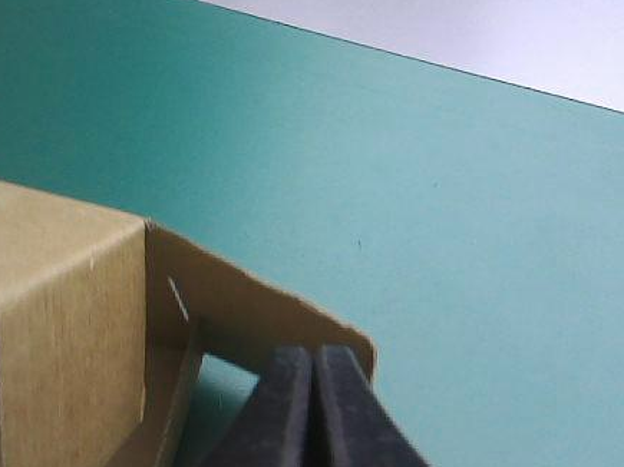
I'd like to know the distance between pixel (607, 333) and pixel (66, 10). (in mm) Roughly is fine.
Answer: 523 mm or so.
How far is pixel (319, 285) from me, looking through this camera? (in mm) Roughly is fine.
Answer: 504 mm or so.
Of the two, pixel (607, 333) and pixel (66, 10), which one is farther back?
Answer: Pixel (66, 10), by depth.
Along the camera's depth axis, how much farther is pixel (141, 174) than pixel (266, 427)? (in mm) Roughly is fine.
Answer: 451 mm behind.
Let me know the depth of pixel (607, 112). (in mm) Roughly is fine.
Answer: Looks like 629 mm.
